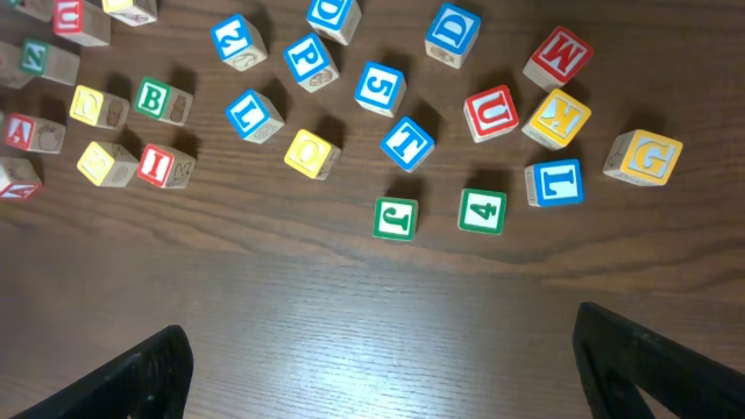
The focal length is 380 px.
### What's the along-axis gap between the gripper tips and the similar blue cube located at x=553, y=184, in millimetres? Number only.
175

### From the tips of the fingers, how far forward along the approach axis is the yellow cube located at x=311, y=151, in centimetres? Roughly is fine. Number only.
21

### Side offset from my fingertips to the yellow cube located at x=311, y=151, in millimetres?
46 to the left

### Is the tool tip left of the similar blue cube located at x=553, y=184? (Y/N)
Y

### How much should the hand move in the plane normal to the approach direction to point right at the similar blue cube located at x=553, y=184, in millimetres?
128 to the right, 23 down

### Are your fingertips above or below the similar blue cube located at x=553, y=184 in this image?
below

